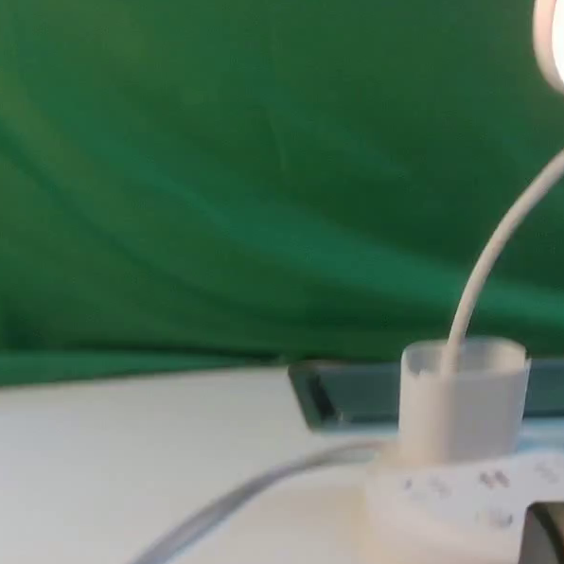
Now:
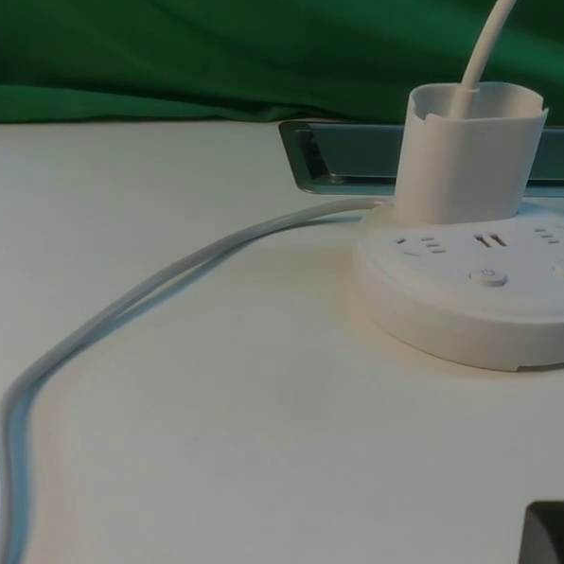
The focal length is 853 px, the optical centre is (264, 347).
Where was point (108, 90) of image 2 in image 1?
[130, 349]
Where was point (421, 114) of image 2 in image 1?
[414, 371]
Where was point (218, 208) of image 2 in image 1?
[234, 456]
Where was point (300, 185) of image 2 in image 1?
[310, 426]
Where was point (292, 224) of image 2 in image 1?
[305, 467]
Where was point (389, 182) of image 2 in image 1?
[394, 422]
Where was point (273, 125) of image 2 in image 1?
[283, 369]
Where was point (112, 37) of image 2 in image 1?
[133, 304]
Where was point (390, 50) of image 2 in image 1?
[385, 300]
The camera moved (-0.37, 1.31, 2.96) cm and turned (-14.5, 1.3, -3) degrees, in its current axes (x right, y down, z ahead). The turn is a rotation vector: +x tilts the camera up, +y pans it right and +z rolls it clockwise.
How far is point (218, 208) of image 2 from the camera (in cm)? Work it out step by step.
Match in image 1: (234, 456)
Lens distortion: small
Without the rotation = (234, 456) rotated by (14.5, -1.3, 3) degrees = (215, 237)
Parallax in y = 237 − 208 = 29 px
Pixels from centre = 237 − 347 = -110 px
Depth = (focal length × move down − pixels from centre × move ahead) / parallax = (853 × 1.31 − (-110) × 2.96) / 29 = (1117.43 − (-325.6)) / 29 = 1443.03 / 29 = 49.8 cm
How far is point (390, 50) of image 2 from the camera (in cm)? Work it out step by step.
Match in image 1: (385, 300)
Lens distortion: small
Without the rotation = (385, 300) rotated by (14.5, -1.3, 3) degrees = (379, 82)
Parallax in y = 82 − 50 = 32 px
Pixels from centre = 82 − 347 = -265 px
Depth = (focal length × move down − pixels from centre × move ahead) / parallax = (853 × 1.31 − (-265) × 2.96) / 32 = (1117.43 − (-784.4)) / 32 = 1901.83 / 32 = 59.4 cm
